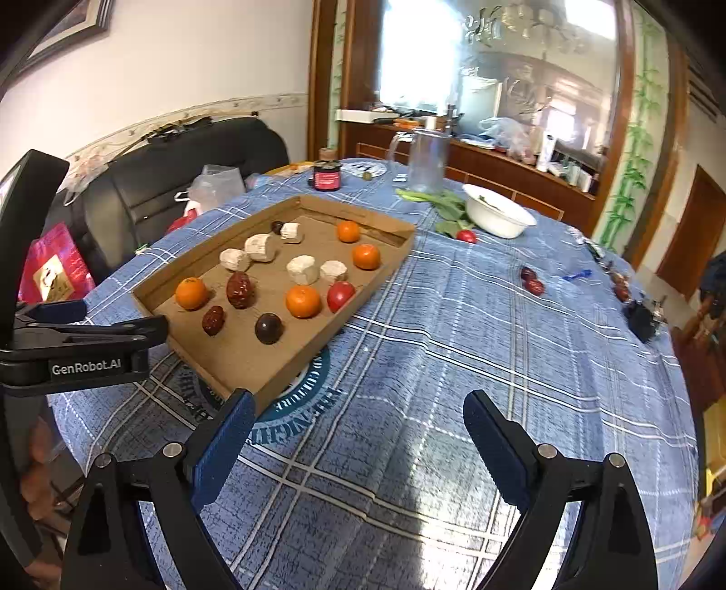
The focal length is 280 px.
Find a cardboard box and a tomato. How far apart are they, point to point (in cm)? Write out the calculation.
Cardboard box: pixel (230, 359), depth ≈ 22.5 cm
Tomato: pixel (341, 292), depth ≈ 26.1 cm
Offset in the image plane ≈ 11.4 cm
Depth offset = 26.1 - 22.5 = 3.6 cm
Total distance = sqrt(offset in the image plane^2 + depth offset^2) = sqrt(11.4^2 + 3.6^2) = 12.0 cm
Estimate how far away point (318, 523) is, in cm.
13.4
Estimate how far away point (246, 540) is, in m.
0.121
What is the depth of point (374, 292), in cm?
30.8
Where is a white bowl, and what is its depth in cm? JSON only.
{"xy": [492, 212], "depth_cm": 40.3}
